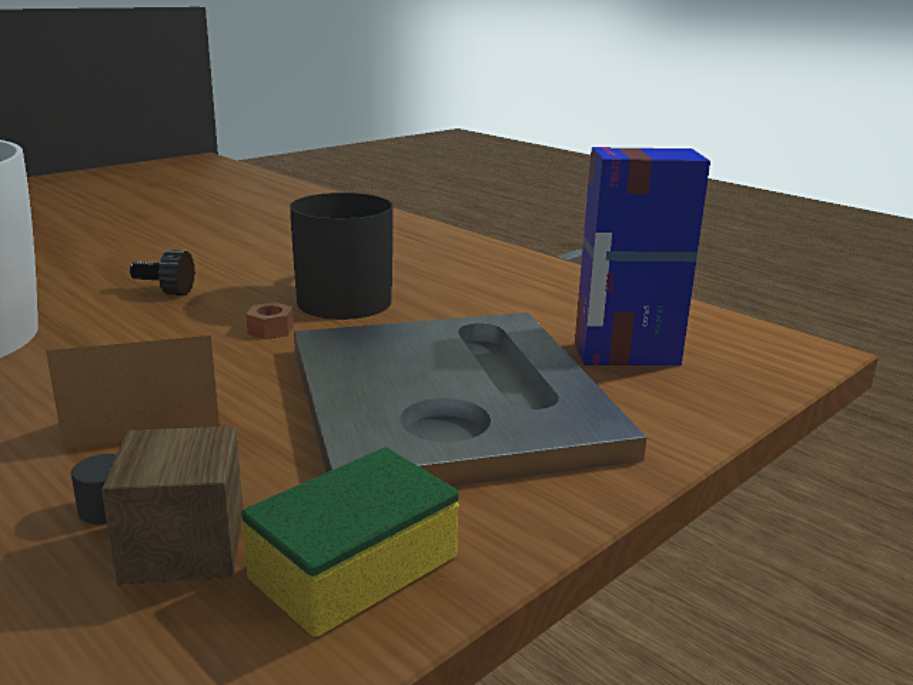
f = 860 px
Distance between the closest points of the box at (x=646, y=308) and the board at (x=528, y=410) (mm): 18
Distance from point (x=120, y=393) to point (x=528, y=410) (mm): 244
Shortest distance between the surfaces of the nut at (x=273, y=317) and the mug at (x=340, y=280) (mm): 26
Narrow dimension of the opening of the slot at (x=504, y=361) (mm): 35
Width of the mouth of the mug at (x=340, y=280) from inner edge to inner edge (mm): 81
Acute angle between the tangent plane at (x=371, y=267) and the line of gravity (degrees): 1
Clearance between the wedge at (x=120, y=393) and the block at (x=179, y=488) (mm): 86
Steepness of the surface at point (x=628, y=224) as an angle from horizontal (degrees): 90
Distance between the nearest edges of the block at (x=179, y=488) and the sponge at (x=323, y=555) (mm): 7
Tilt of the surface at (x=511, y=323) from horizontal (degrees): 0
